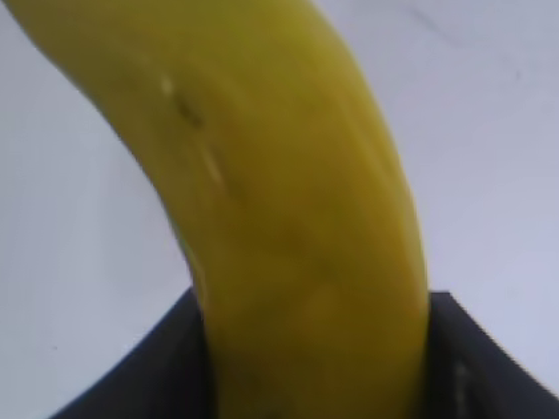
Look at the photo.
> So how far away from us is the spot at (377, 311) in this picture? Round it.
0.10 meters.
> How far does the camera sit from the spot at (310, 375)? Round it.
0.10 meters.
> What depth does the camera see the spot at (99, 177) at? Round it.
0.25 meters.
